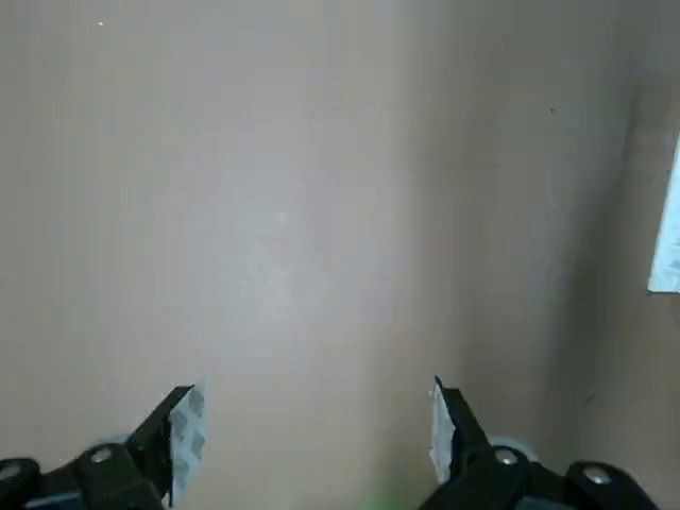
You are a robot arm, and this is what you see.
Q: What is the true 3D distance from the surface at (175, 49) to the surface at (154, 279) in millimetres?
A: 292
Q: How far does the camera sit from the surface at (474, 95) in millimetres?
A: 480
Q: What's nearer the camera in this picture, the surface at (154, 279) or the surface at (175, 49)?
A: surface at (175, 49)
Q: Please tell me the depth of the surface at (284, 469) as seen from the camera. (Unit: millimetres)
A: 629
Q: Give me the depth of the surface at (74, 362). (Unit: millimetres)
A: 598
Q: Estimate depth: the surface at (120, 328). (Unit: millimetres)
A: 580
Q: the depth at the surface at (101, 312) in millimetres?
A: 575
